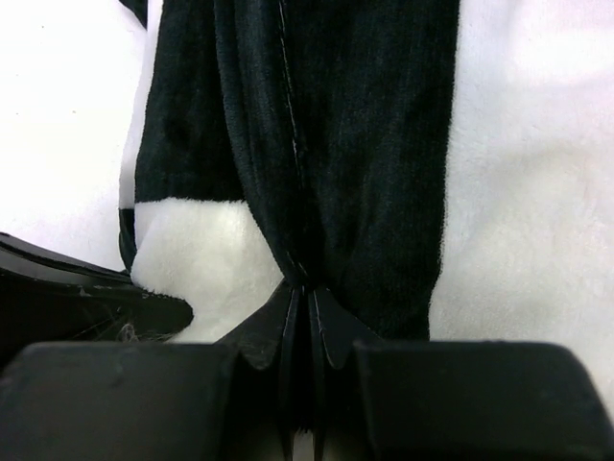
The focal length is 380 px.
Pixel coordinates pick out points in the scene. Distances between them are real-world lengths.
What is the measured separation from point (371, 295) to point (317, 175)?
0.06 metres

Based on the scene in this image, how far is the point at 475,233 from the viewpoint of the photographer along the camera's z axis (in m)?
0.14

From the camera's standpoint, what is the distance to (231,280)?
16.5cm

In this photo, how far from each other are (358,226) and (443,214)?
34 millimetres

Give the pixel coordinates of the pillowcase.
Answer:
(317, 144)

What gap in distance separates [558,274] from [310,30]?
149 mm

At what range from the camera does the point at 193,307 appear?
0.17m

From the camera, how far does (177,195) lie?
170 mm

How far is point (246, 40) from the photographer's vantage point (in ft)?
0.57

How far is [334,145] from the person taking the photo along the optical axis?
16.8 centimetres

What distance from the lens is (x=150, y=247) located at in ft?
0.55

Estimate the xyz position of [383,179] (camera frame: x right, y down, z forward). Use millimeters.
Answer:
(33, -22, 157)

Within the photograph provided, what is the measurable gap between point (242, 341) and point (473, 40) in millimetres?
161

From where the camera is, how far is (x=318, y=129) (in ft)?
0.56

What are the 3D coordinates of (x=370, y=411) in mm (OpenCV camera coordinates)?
(6, 15, 31)

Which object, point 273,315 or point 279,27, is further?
point 279,27

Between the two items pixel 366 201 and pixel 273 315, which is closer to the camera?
pixel 273 315
